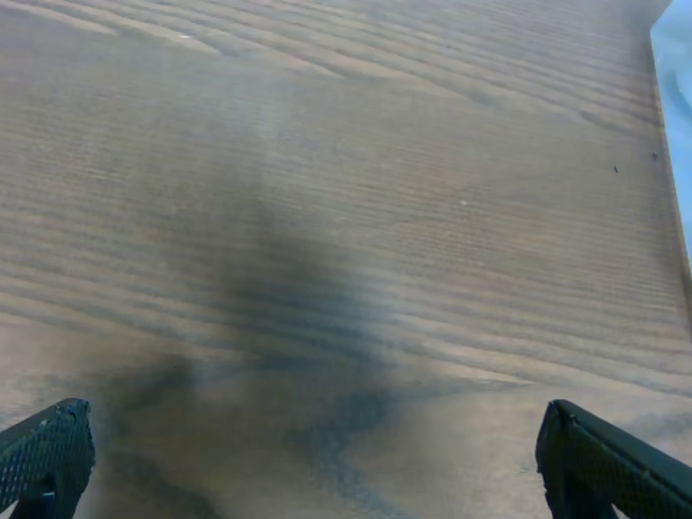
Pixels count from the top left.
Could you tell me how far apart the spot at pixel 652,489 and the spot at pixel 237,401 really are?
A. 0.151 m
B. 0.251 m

A.

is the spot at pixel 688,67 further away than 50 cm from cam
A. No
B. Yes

A.

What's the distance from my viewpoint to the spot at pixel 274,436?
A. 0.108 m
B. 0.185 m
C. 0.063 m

B.

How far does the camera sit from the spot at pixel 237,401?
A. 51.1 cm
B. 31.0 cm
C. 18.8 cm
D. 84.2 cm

C.

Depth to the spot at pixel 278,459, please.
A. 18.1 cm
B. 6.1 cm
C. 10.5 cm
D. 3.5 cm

A.

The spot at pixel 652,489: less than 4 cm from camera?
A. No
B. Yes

A.

